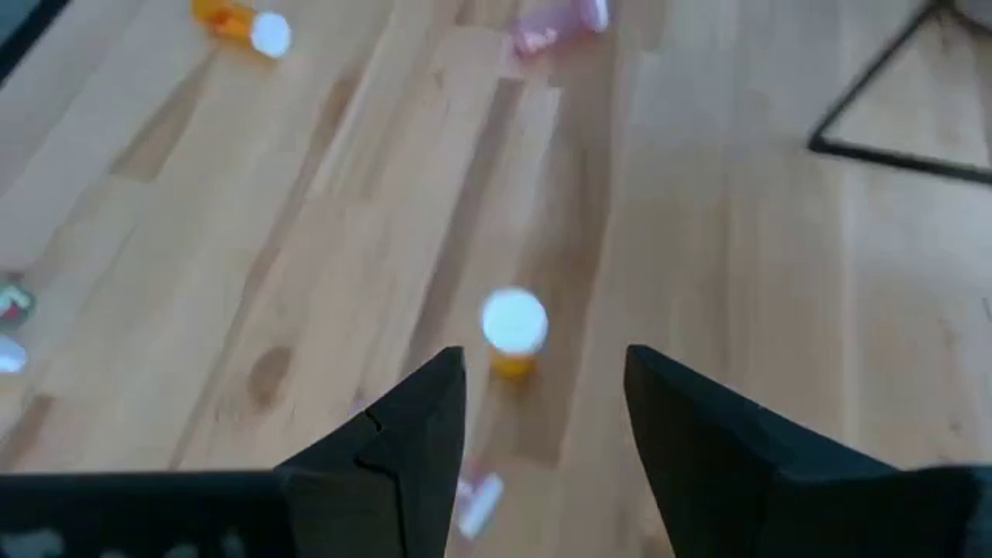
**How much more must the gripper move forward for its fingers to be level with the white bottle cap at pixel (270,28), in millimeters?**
264 millimeters

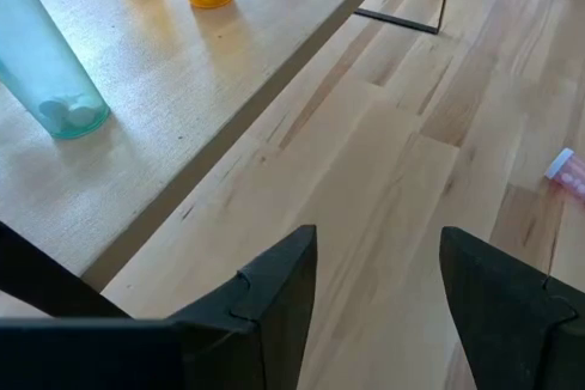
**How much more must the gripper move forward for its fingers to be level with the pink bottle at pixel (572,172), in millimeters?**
180 millimeters

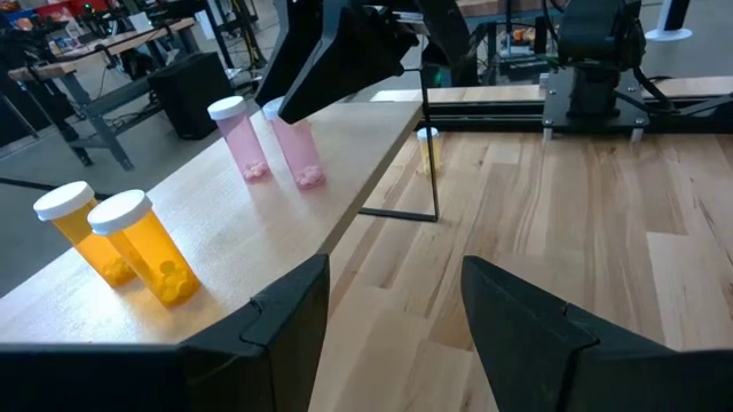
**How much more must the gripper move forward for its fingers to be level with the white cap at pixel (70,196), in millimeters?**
87 millimeters

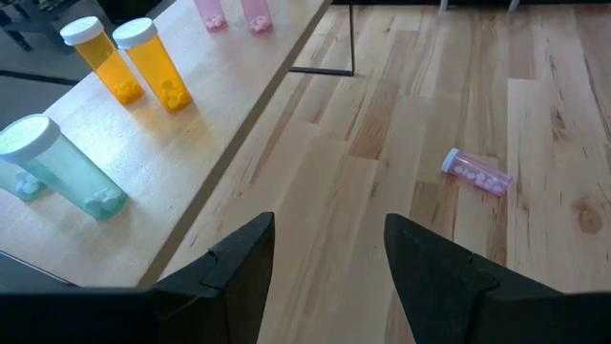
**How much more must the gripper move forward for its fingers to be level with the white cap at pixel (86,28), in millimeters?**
136 millimeters

